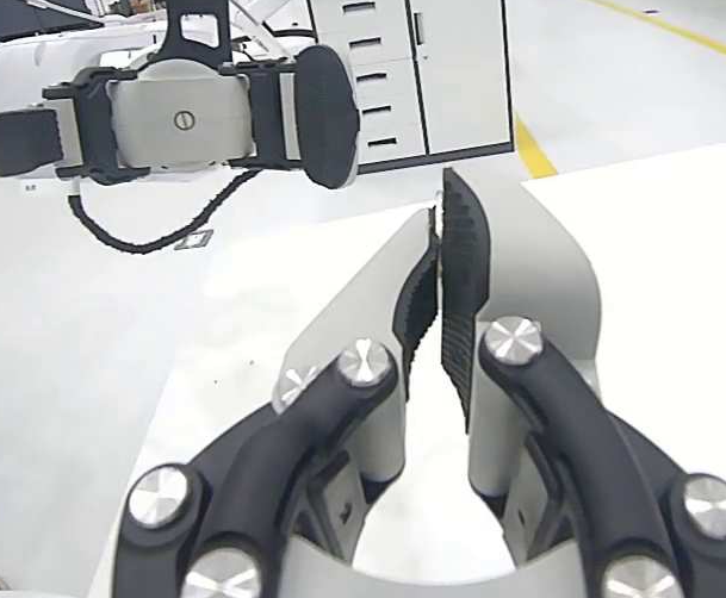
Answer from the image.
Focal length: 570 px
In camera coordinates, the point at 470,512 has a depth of 0.32 m.
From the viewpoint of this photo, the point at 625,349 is 0.38 m away.
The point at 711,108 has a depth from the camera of 2.45 m.
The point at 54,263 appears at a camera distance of 2.48 m.
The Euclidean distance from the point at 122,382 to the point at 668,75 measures 3.10 m.
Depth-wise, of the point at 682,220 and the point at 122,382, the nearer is the point at 682,220.
